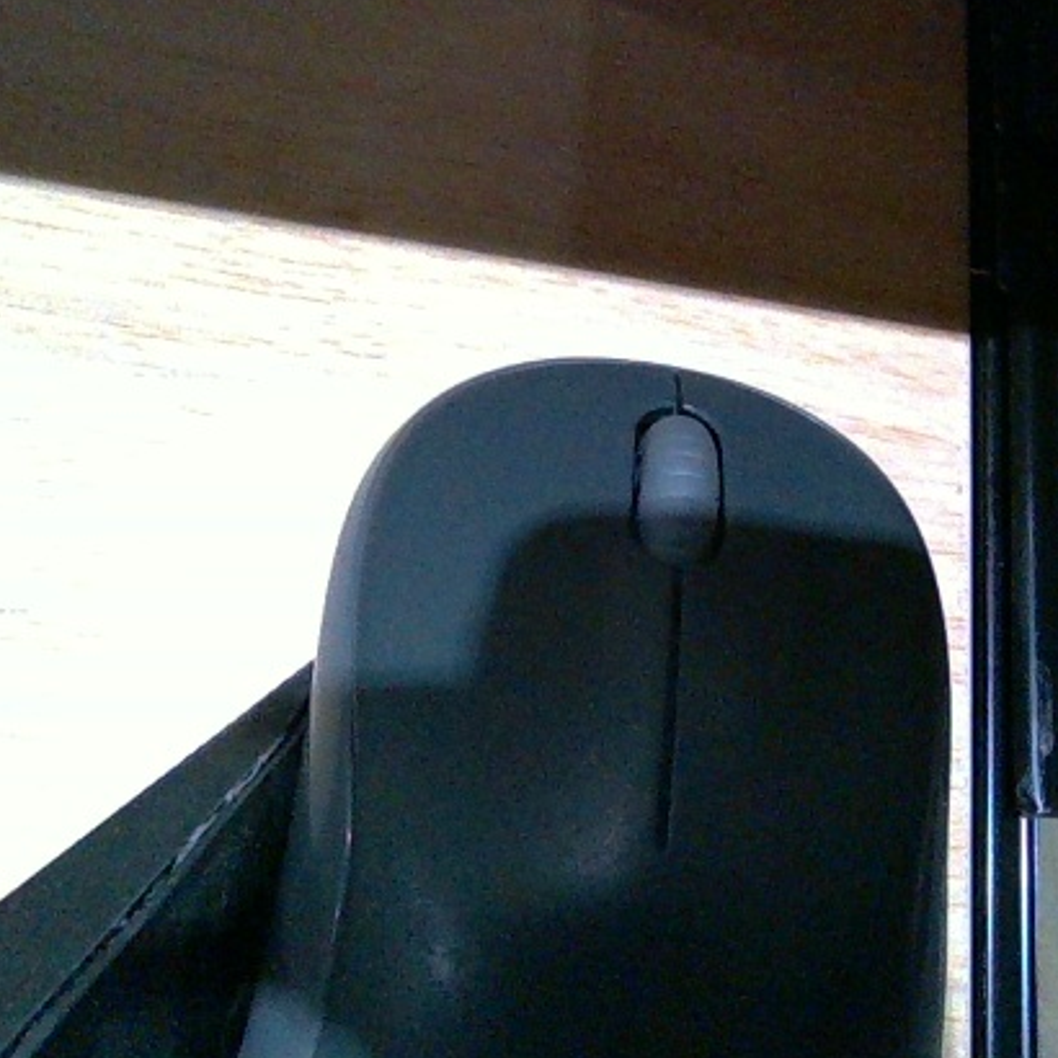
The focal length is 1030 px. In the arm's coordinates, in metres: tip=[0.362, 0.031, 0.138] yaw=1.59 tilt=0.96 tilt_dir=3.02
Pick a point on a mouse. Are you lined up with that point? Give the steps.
Mouse: at (630, 790)
Spot straight below the gripper: (763, 697)
Gap right in the image ≈ -0.015 m
Gap up in the image ≈ -0.011 m
Image right, in the arm's axes = (cos(yaw), sin(yaw)) = (cos(1.59), sin(1.59)) = (-0.019, 1.000)
Image up, in the arm's axes = (-sin(yaw), cos(yaw)) = (-1.000, -0.019)
Move = gap right · image right + gap up · image up = -0.015 · (-0.019, 1.000) + (-0.011) · (-1.000, -0.019) = (0.011, -0.015) m
Target = tip + move = (0.362, 0.031) + (0.011, -0.015) = (0.373, 0.016) m
Distance to move = √(0.011² + (-0.015)²) = 0.019 m
Lined up (within 0.02 m)? 0.019 < 0.02, so yes
